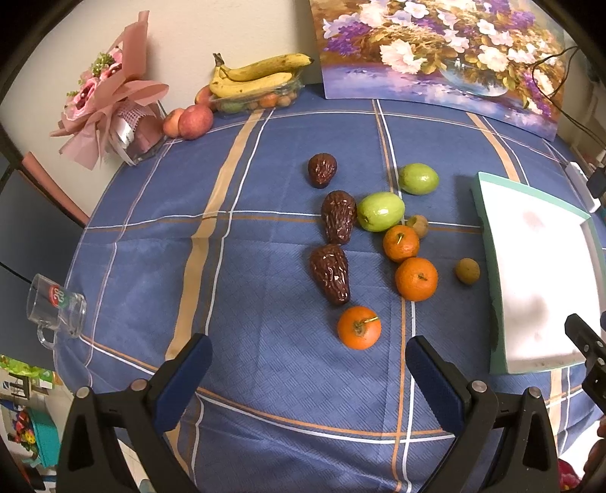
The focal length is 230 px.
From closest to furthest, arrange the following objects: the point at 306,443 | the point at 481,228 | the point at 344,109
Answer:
the point at 306,443 → the point at 481,228 → the point at 344,109

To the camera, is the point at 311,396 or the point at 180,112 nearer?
the point at 311,396

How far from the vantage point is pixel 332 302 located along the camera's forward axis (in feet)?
0.669

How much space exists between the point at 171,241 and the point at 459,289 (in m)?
0.346

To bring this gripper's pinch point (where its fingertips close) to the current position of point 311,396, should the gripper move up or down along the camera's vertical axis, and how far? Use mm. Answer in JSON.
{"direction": "down", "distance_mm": 77}

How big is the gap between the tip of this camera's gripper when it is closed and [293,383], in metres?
0.087

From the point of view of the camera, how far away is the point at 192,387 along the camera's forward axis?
78 mm

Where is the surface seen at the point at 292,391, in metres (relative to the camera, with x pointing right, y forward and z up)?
(-0.012, 0.182, -0.109)

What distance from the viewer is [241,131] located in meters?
0.354

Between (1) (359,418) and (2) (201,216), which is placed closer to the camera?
(1) (359,418)

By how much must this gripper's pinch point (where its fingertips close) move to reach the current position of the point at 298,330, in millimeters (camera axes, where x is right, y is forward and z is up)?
(-7, 74, -23)

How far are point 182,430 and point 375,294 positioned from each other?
0.244 meters

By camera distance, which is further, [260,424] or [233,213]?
[233,213]

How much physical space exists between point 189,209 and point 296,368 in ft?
0.825

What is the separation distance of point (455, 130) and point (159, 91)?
1.686ft

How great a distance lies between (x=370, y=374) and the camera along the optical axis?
0.178 m

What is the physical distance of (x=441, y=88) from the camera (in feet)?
0.951

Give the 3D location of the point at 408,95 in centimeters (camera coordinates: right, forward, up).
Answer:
(19.6, 32.4, 32.7)

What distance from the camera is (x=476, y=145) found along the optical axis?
0.262m

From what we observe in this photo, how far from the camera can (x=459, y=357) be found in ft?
0.551

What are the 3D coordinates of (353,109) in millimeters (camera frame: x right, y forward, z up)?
(82, 336, 276)

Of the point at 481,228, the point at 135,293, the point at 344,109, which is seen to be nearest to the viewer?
the point at 481,228

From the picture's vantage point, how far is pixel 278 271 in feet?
0.760

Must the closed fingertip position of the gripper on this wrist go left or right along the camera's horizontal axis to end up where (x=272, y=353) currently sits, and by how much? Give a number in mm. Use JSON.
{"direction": "left", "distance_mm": 30}

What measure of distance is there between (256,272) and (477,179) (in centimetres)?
28.0

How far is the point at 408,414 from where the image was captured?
0.511ft

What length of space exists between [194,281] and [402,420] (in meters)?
0.255
